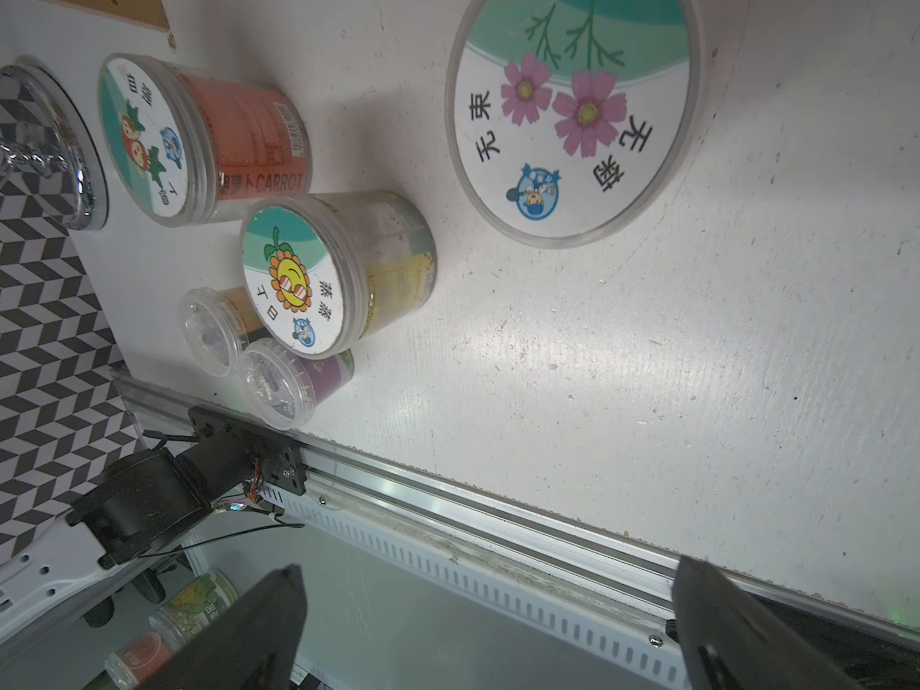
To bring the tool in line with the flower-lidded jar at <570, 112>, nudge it right.
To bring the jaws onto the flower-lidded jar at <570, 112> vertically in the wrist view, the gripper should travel 99 mm up.
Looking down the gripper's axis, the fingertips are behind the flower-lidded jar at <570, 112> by 78 mm.
